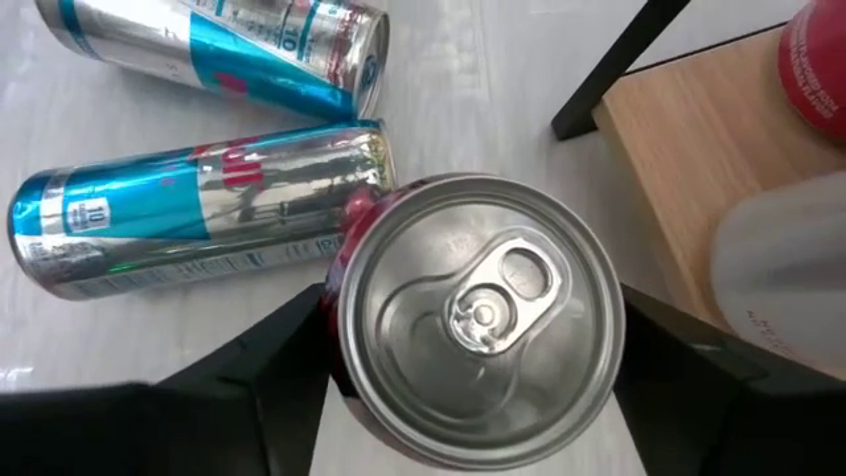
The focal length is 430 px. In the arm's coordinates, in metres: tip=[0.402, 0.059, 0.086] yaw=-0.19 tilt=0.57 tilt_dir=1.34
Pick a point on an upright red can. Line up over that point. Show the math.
Upright red can: pixel (477, 311)
Spot straight below the gripper: (461, 310)
Gap right in the picture ≈ -0.002 m
Gap up in the picture ≈ -0.001 m
Picture right, in the arm's axes = (cos(yaw), sin(yaw)) = (cos(-0.19), sin(-0.19)) = (0.982, -0.189)
Picture up, in the arm's axes = (-sin(yaw), cos(yaw)) = (0.189, 0.982)
Move = gap right × picture right + gap up × picture up = -0.002 × (0.982, -0.189) + (-0.001) × (0.189, 0.982) = (-0.002, -0.001) m
Target = tip + move = (0.402, 0.059) + (-0.002, -0.001) = (0.400, 0.058) m
Length of the move = √((-0.002)² + (-0.001)²) = 0.002 m
Already lined up (within 0.02 m)? 0.002 < 0.02, so yes
